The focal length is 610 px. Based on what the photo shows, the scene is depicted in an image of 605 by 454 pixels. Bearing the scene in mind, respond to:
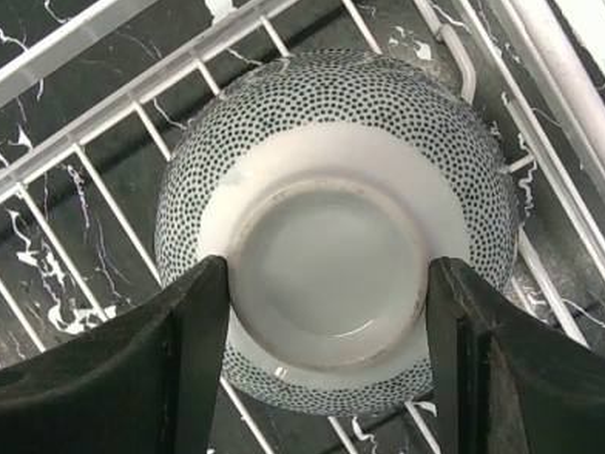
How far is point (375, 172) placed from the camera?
146mm

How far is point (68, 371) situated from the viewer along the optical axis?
81 millimetres

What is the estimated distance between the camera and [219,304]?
0.120 m

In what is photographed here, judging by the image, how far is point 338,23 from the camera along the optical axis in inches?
9.31

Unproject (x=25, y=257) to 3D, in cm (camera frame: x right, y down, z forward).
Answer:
(-11.9, 1.3, 27.6)

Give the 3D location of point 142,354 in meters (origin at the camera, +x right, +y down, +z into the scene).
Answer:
(-0.022, 0.018, 0.089)

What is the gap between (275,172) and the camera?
149 mm

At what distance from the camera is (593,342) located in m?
0.238

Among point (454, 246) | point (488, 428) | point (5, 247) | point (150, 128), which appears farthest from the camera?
point (5, 247)

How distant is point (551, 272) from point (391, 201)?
126mm

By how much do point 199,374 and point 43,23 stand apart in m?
0.209

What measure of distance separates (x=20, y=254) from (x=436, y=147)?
0.202 m

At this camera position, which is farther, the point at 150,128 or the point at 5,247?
the point at 5,247

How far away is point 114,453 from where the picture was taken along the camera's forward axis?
6.9 centimetres

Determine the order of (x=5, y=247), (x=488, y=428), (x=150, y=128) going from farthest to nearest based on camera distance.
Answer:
(x=5, y=247) > (x=150, y=128) > (x=488, y=428)

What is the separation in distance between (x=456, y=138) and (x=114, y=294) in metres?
0.176

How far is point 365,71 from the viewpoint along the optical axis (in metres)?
0.157

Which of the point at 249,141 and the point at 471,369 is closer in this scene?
the point at 471,369

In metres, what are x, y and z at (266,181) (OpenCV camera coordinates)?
(-0.009, -0.011, 0.150)

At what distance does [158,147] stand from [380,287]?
0.479ft

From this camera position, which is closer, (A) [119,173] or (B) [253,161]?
(B) [253,161]

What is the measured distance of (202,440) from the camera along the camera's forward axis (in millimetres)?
108

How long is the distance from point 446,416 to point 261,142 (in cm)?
7.9
